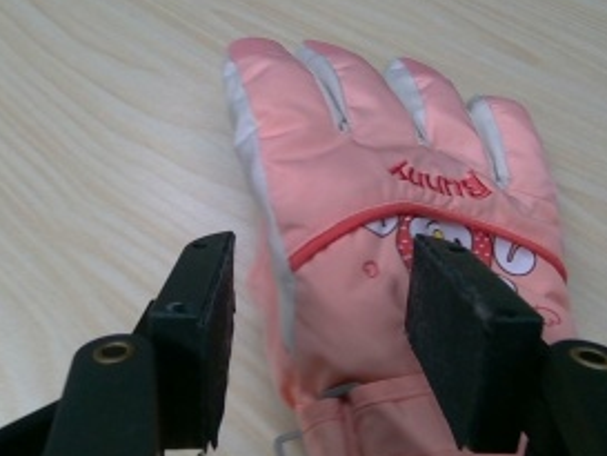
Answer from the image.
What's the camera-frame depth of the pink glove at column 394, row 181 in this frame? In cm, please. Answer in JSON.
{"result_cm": 13.0}
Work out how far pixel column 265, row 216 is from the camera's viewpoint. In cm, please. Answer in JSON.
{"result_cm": 12.8}
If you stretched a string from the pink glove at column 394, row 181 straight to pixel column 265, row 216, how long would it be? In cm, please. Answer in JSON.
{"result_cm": 3.5}
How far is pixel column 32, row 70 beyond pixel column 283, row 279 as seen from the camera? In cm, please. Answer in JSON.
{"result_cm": 10.0}
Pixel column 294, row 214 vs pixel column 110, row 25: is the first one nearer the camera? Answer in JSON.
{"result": true}
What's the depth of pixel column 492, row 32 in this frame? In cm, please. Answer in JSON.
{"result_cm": 22.7}
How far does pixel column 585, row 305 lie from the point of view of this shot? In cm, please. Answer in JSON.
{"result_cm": 16.4}
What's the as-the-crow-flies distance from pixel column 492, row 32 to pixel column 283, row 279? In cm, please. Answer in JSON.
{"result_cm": 17.2}
